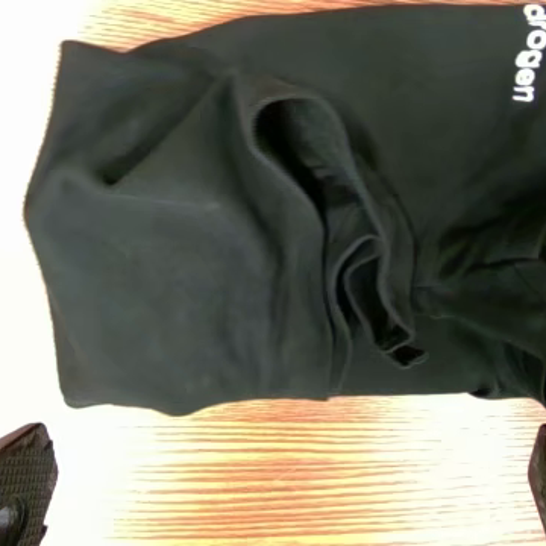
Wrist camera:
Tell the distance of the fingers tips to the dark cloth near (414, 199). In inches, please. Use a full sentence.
Right now, the dark cloth near (414, 199) is 7.6 inches from the gripper tips.
